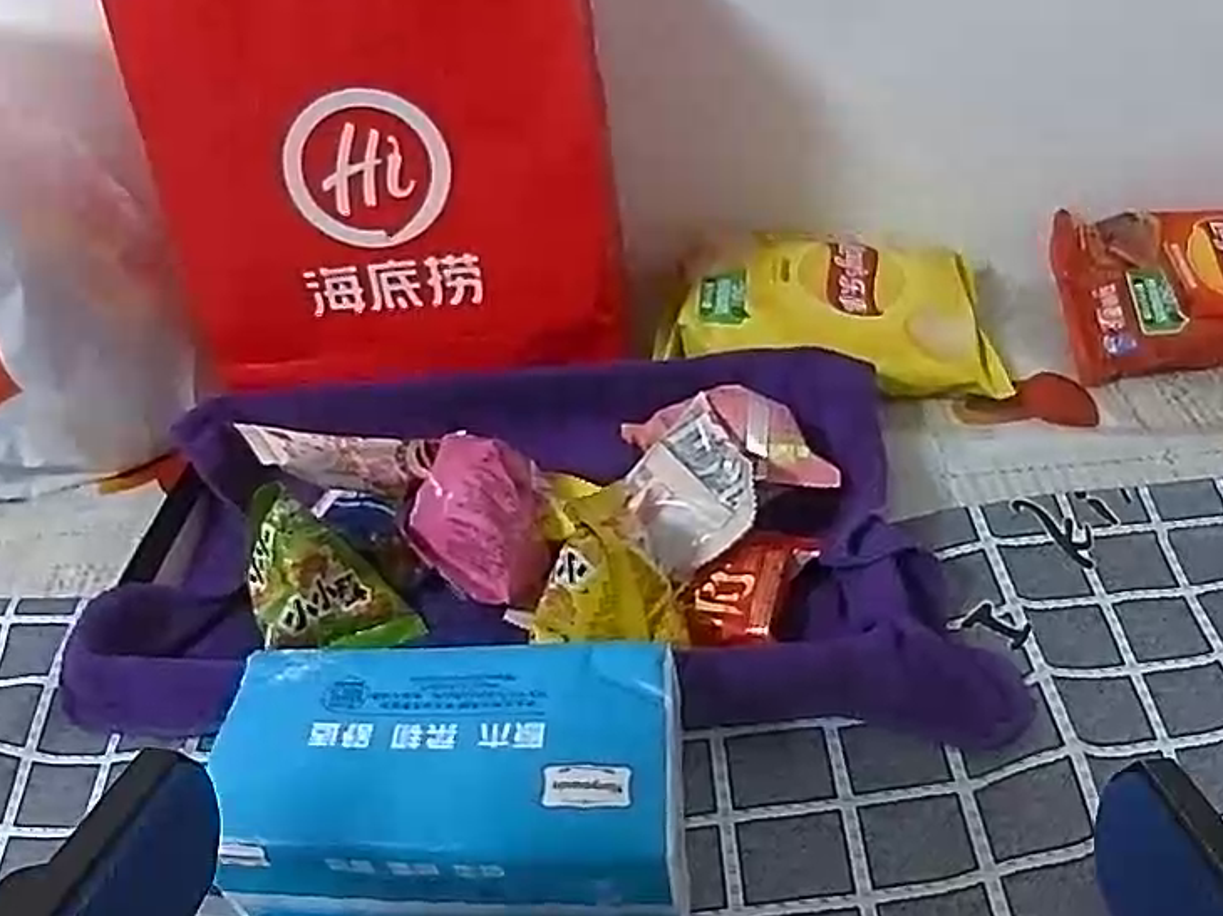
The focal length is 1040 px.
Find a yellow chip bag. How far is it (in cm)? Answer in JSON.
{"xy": [893, 312], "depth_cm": 55.0}
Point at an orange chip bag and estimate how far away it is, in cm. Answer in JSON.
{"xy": [1155, 288], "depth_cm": 54.9}
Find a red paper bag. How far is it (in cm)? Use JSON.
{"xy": [364, 99], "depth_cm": 44.9}
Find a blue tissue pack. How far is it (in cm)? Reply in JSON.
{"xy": [391, 787], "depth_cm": 30.0}
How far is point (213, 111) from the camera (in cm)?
44.7
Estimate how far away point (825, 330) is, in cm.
54.0
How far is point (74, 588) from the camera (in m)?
0.47
